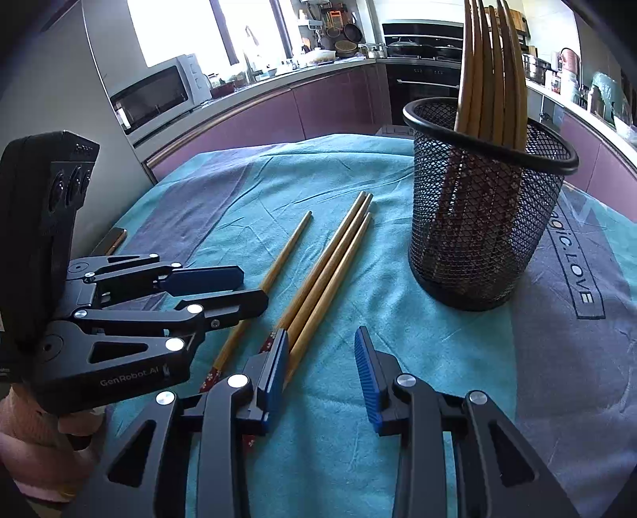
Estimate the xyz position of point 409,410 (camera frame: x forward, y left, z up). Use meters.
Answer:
(0.066, -0.028, -0.043)

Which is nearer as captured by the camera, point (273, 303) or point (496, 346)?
point (496, 346)

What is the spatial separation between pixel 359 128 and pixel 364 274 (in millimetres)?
1797

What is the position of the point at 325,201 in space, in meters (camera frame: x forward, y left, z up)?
(0.203, -0.005, 0.063)

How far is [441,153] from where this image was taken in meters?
0.08

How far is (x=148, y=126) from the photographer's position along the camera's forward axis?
52.8 cm

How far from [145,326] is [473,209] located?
0.14 metres

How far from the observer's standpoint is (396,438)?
88 millimetres

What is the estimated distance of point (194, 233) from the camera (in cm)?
21.9

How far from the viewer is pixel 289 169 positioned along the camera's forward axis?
0.24 m

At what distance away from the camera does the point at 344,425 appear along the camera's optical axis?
0.10 meters

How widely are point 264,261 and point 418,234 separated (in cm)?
10.6

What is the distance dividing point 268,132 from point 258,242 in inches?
31.69

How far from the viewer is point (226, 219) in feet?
0.72

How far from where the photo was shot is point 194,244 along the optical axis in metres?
0.21

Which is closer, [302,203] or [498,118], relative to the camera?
[498,118]

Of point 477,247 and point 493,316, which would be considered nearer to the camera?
point 477,247
